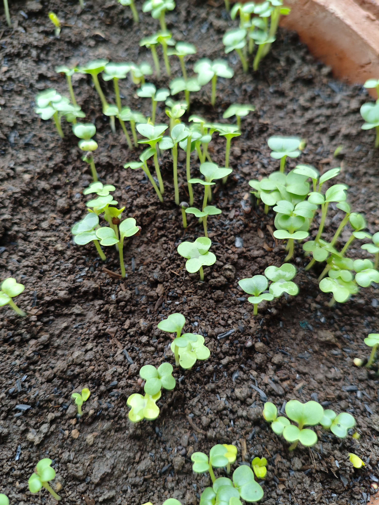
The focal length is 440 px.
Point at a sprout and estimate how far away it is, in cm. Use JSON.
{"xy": [173, 145], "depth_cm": 22.4}
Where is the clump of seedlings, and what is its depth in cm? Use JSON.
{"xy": [43, 477], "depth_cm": 17.2}
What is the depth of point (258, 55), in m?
0.31
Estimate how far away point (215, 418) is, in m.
0.20
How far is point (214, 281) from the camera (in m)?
0.23
